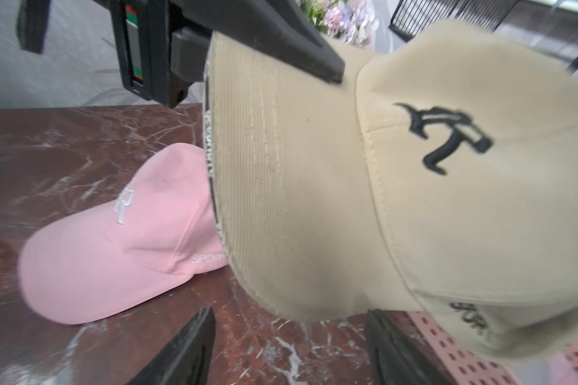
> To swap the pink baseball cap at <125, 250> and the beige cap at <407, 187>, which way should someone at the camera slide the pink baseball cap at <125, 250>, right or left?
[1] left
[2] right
2
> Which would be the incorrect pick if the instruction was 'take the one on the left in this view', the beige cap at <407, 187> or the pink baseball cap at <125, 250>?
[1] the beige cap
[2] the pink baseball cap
1
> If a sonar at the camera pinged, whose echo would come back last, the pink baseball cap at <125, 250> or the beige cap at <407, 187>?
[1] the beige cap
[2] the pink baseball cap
2
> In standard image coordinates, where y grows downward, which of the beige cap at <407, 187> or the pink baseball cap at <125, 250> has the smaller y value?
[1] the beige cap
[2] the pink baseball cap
1
